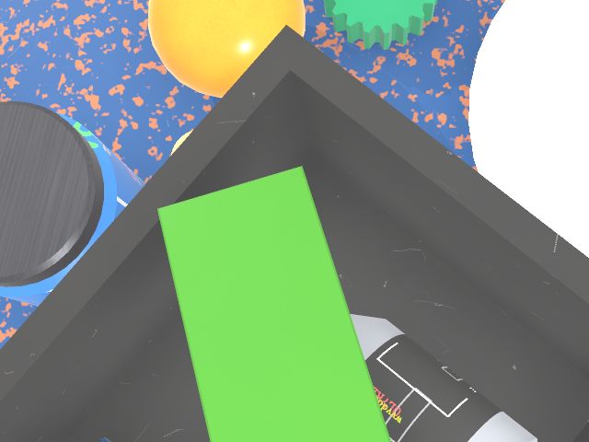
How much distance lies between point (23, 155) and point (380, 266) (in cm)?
17.3

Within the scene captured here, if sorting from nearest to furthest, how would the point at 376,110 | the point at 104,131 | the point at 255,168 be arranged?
the point at 376,110
the point at 255,168
the point at 104,131

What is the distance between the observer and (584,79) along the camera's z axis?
42.4cm

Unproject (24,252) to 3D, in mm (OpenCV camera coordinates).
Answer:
(-98, 12, 320)

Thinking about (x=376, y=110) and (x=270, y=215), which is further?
(x=376, y=110)

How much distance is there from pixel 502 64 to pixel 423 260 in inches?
3.90

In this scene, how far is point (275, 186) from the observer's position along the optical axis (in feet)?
0.948

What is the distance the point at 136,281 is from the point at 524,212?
0.474 ft

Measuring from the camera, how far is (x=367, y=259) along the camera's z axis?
41.7 cm

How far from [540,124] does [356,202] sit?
0.094m

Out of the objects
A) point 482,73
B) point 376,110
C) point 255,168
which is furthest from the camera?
point 482,73

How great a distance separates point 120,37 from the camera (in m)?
0.453

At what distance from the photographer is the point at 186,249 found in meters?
0.283

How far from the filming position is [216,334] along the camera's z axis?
0.269m

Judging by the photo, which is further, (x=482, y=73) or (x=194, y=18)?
(x=482, y=73)

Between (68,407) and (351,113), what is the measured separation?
17.8 cm

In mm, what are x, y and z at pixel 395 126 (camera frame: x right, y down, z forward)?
(35, -33, 307)

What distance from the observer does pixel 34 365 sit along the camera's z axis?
0.997 feet

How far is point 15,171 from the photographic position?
0.326 meters

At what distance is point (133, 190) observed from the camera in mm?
372

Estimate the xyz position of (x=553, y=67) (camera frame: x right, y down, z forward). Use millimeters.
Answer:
(124, -74, 423)

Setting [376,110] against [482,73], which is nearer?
[376,110]

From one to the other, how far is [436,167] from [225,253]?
0.080 m
